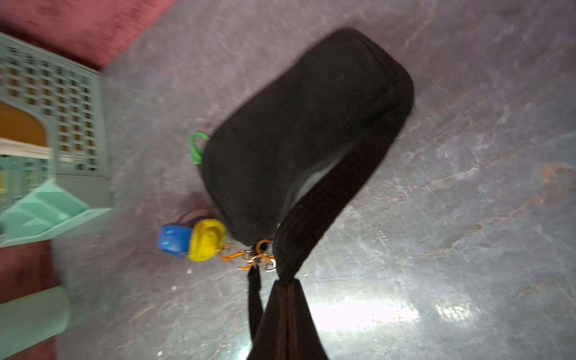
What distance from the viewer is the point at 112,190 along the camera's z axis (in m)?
0.44

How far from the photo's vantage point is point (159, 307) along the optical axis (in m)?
0.37

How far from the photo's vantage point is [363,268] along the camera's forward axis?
9.13 inches

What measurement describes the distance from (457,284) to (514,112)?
6.33 inches

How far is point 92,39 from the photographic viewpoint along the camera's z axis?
45.2 centimetres

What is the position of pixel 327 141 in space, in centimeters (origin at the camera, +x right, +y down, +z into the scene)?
(4.8, -3.6, 22.4)

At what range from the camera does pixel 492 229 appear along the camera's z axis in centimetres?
18.9

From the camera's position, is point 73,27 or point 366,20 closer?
point 366,20

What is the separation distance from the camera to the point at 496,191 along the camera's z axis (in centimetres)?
18.9

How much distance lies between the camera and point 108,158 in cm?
45.9

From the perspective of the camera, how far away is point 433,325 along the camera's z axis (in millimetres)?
203

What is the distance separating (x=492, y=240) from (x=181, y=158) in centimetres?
42.6

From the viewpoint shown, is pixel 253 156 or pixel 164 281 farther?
pixel 164 281

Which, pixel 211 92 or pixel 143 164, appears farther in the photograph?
pixel 143 164

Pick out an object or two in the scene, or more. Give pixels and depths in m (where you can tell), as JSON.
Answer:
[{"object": "green charm", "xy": [196, 151]}, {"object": "black bag", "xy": [295, 140], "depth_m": 0.238}]

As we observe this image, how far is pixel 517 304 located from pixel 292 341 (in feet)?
0.80

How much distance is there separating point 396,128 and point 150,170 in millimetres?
426

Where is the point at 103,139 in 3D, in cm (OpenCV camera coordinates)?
(-41.8, -8.0, 46.5)
